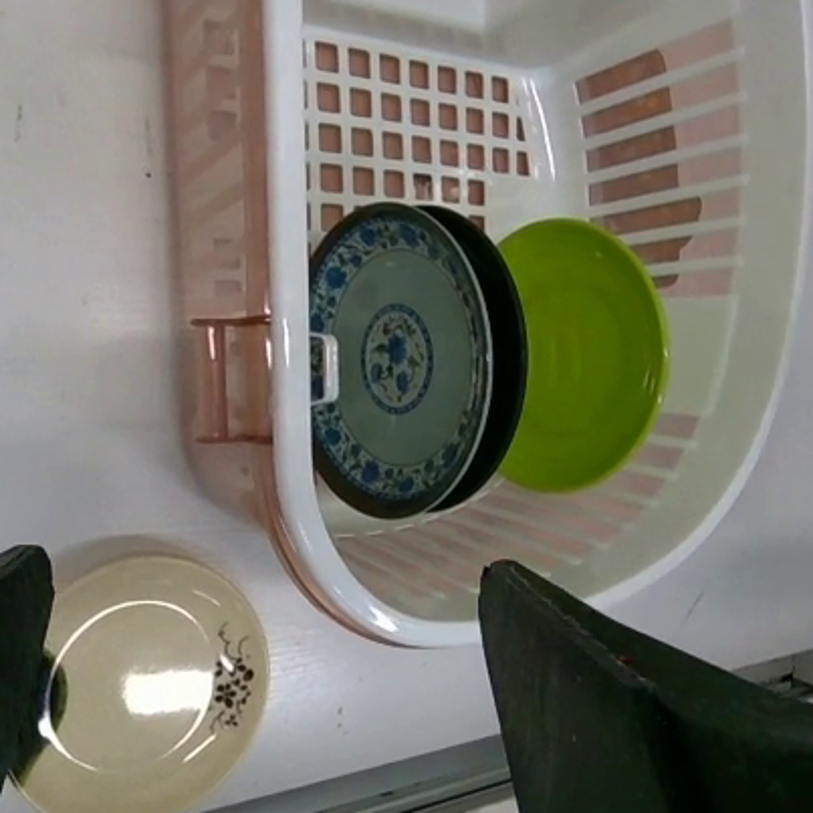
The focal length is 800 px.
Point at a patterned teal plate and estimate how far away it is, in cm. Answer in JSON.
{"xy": [398, 301], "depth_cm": 37.7}
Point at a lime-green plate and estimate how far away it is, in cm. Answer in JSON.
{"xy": [596, 311], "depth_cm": 42.4}
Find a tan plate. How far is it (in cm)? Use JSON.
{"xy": [156, 644], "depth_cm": 43.7}
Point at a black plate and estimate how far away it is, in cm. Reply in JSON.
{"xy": [497, 281], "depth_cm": 34.4}
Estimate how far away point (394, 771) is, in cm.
54.5
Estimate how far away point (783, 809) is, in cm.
5.7
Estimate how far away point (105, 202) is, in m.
0.402
